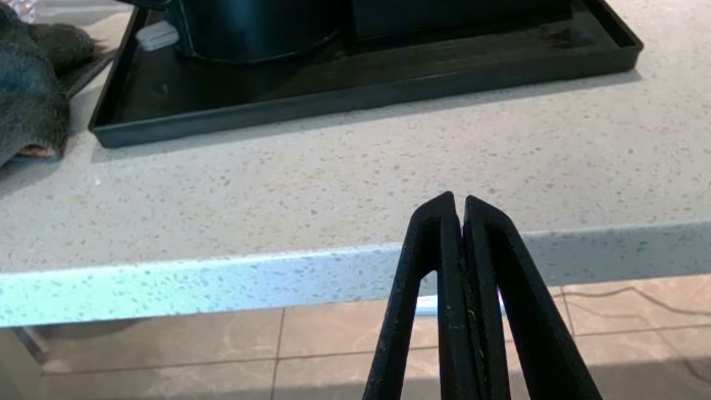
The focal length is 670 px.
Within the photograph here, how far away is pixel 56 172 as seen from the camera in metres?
0.425

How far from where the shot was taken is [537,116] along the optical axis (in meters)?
0.408

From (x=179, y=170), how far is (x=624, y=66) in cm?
29.2

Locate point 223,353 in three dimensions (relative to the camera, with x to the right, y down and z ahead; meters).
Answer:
(-0.280, 0.324, 1.395)

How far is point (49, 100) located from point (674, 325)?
3.922 feet

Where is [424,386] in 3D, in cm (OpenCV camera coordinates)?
(13.2, 36.1, 125.8)

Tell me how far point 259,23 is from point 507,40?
0.577 feet

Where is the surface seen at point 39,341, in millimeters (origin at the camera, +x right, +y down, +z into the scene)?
(-679, 304, 1438)

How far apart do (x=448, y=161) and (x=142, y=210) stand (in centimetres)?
17.7

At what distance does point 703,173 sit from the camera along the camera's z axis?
34.7 cm

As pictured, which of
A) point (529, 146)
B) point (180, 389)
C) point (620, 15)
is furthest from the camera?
point (180, 389)

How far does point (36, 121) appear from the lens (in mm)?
433

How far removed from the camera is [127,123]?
42.5 cm

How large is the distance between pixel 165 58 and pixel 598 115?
318 millimetres

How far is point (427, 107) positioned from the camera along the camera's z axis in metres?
0.432

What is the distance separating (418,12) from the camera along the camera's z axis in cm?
49.4

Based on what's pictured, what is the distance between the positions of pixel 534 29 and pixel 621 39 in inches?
2.61

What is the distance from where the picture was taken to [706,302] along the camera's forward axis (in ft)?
4.213

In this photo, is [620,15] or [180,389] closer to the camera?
[620,15]

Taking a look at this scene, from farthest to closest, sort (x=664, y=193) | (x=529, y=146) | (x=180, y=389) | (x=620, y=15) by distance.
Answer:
(x=180, y=389) > (x=620, y=15) > (x=529, y=146) > (x=664, y=193)

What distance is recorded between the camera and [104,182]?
1.345ft

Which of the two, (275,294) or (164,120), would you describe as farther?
(164,120)

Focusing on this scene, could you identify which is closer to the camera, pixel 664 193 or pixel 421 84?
pixel 664 193
